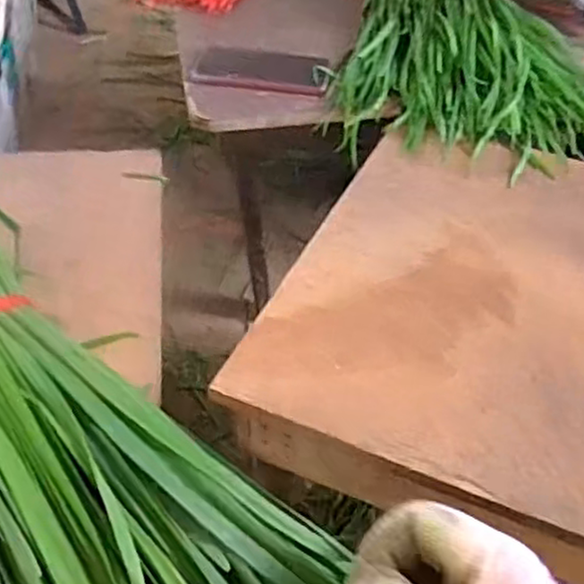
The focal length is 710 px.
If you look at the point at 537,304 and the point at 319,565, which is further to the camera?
the point at 537,304

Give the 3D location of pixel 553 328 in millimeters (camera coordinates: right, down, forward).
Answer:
(232, 33, 625)

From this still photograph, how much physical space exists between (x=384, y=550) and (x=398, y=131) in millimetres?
639

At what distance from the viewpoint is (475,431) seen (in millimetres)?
552

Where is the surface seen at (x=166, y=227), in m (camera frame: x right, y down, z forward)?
(-0.234, -0.120, 1.349)

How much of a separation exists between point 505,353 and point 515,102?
382 millimetres

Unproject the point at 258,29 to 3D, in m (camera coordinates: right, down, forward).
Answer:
(-0.046, -0.360, 0.998)

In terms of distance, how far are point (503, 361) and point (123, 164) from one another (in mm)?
504

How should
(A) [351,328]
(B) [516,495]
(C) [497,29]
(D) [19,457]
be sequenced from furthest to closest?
1. (C) [497,29]
2. (A) [351,328]
3. (B) [516,495]
4. (D) [19,457]

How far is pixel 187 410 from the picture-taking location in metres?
1.025

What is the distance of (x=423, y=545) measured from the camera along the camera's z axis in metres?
0.275

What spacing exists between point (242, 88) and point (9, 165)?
11.62 inches

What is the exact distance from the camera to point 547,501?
0.511 meters

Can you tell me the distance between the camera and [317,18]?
1034 millimetres

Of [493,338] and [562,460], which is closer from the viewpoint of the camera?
[562,460]

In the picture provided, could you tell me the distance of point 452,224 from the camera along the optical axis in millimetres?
714

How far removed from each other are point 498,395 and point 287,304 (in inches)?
7.73

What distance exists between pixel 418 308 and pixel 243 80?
1.401 ft

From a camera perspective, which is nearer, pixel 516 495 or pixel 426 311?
pixel 516 495

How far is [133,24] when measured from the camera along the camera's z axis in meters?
1.849

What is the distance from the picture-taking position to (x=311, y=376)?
57.9cm

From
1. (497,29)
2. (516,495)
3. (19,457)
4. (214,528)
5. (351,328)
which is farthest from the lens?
(497,29)

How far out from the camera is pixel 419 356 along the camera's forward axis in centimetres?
60.6
